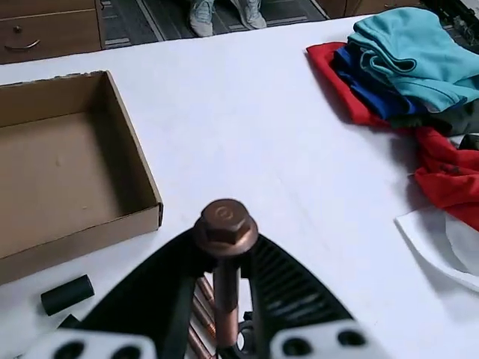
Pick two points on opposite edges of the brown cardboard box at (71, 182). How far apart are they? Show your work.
Physical size ~ 16.5 cm
Endpoints: (55, 78), (82, 254)
Apparent size = sqrt((82 - 55)**2 + (254 - 78)**2) = 178 px
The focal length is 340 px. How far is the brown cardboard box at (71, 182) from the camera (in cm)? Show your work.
Distance = focal length * physical size / apparent size = 340 * 16.5 / 178 = 31.5 cm
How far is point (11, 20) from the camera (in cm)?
100.0
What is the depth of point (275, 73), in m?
0.458
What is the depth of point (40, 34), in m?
1.081
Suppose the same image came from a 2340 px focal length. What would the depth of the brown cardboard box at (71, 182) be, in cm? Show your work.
Distance = focal length * physical size / apparent size = 2340 * 16.5 / 178 = 216.9 cm
